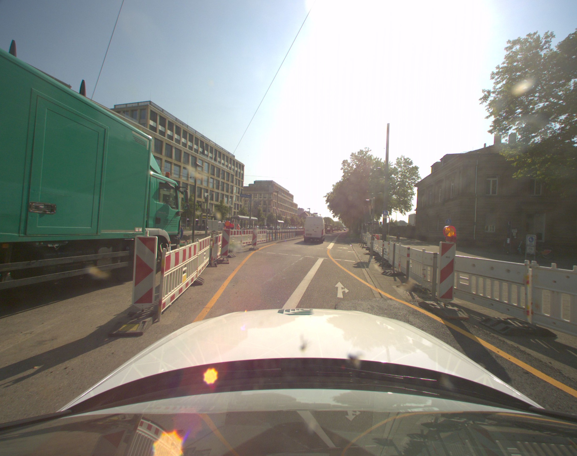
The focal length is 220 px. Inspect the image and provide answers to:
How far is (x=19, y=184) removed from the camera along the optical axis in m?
3.06

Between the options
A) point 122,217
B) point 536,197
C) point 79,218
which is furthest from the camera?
point 536,197

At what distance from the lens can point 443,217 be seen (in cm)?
2764

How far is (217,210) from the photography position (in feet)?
185

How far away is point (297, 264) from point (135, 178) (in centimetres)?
589

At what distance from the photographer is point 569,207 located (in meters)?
20.8

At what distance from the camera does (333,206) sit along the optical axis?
143 feet

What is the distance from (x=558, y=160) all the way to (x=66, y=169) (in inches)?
992

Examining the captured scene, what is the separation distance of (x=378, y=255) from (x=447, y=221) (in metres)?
16.8

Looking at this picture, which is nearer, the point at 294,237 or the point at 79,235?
the point at 79,235

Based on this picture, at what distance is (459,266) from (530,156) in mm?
21317

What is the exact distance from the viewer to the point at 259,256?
10.1 meters

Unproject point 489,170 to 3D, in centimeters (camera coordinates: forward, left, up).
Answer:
(2261, -2067, 576)

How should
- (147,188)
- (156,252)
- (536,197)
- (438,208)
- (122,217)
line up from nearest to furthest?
(156,252)
(122,217)
(147,188)
(536,197)
(438,208)

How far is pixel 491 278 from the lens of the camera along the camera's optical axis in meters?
4.06

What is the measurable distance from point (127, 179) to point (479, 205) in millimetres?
29460

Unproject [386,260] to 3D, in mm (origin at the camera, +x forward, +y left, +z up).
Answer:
(9979, -4340, -1541)

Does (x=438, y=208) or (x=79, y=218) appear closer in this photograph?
(x=79, y=218)

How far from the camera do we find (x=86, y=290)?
4434mm

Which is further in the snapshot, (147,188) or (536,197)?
(536,197)

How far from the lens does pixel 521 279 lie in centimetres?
363

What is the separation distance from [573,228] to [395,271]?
88.1 feet

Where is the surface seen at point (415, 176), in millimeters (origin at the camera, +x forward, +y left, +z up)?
(42216, -23975, 9674)
